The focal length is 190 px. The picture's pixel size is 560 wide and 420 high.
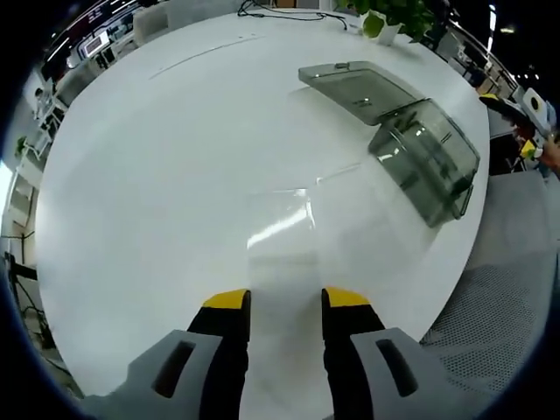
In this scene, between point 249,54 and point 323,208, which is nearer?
point 323,208

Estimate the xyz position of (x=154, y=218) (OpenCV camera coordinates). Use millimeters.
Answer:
(-115, 9, 134)

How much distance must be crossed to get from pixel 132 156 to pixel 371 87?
31.4cm

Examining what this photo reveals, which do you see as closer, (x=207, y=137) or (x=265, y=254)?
(x=265, y=254)

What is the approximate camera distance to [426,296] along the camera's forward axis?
0.122 m

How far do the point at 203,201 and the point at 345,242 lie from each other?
0.392ft

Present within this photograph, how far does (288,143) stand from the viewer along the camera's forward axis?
16.7cm

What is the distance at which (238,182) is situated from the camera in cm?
15.0

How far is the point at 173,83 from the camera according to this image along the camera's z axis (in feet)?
0.685

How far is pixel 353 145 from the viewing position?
0.173m

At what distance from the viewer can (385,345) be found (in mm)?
49

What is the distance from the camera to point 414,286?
125 mm

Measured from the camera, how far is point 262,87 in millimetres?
201

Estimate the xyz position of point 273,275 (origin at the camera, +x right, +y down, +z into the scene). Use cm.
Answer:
(-0.8, 4.8, 12.6)

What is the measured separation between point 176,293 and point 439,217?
0.241 m

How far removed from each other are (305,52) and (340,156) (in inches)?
10.30

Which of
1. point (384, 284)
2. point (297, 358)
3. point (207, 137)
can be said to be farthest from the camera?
point (207, 137)

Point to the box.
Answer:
(426, 159)
